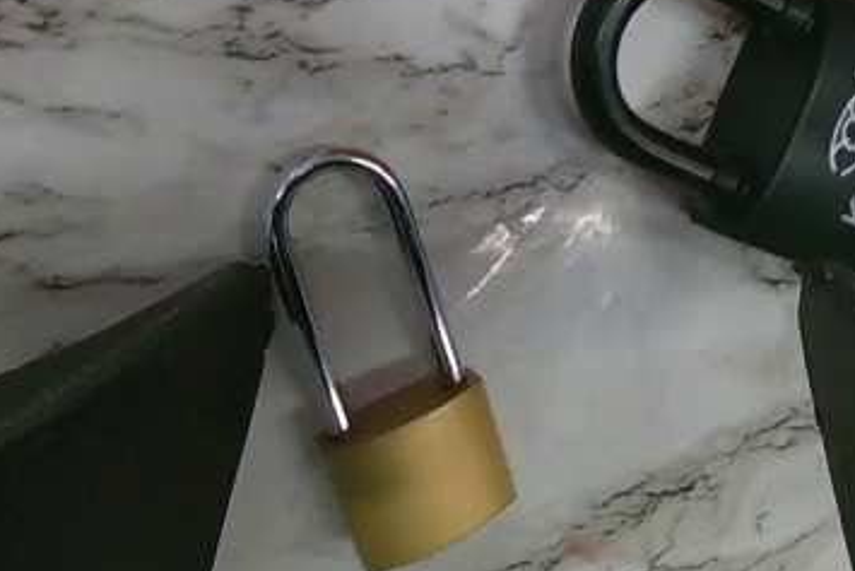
If the gripper were lined up over the small brass padlock at (x=415, y=468) but meant to reach the black padlock at (x=848, y=131), which way should it shift in the image, left or right?
=> Right
Seen from the reverse side of a transparent slide of this photo, which side of the black padlock at (x=848, y=131) is the small brass padlock at (x=415, y=468) on: left or right?
=> Right
In pixel coordinates where y counts downward from the top row, which of the black padlock at (x=848, y=131) or the small brass padlock at (x=415, y=468) has the smaller y value?
=> The black padlock
